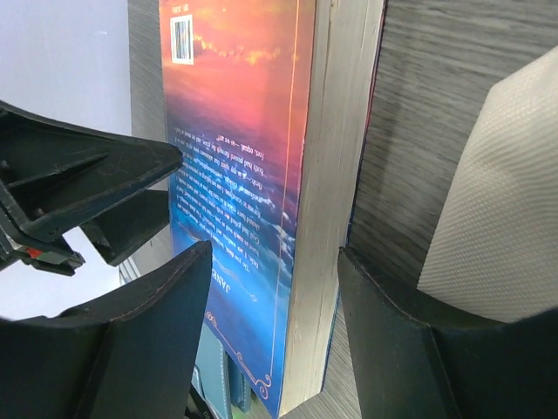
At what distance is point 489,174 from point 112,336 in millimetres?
80

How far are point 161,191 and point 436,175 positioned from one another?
21.3 centimetres

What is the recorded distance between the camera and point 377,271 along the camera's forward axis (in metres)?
0.109

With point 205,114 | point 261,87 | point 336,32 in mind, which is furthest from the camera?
point 205,114

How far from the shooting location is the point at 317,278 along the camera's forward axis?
0.144 meters

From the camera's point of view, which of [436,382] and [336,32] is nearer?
[436,382]

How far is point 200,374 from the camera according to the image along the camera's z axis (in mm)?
264

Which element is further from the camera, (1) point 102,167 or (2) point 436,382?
(1) point 102,167

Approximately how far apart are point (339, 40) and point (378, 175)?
5.0cm

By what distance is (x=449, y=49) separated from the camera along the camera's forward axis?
101 mm

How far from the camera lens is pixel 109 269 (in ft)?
1.757

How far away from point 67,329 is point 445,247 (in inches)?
3.25

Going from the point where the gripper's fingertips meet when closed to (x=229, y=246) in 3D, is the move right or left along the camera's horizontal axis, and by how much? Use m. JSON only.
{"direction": "left", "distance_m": 0.023}

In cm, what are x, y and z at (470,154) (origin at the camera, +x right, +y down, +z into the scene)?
(4.1, -1.2, 7.2)

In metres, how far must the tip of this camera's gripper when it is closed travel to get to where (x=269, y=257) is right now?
0.005

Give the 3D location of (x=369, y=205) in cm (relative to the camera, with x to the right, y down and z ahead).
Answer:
(3.5, -0.1, 13.6)

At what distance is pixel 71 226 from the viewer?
0.528ft

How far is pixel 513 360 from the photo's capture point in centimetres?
4.3

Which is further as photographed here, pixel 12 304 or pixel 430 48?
pixel 12 304

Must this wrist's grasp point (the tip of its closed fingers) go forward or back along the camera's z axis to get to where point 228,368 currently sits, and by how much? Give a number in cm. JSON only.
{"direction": "forward", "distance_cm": 8.5}

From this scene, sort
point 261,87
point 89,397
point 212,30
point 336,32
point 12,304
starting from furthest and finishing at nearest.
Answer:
1. point 12,304
2. point 212,30
3. point 261,87
4. point 336,32
5. point 89,397

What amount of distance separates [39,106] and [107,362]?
38.9cm

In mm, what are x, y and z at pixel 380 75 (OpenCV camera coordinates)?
(36, -47, 121)

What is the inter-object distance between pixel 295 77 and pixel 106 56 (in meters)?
0.336

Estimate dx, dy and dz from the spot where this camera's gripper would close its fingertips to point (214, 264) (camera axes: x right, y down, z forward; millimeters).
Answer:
(-35, 14, 46)

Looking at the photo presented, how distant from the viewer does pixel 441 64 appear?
10.3 centimetres

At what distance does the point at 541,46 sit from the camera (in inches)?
3.30
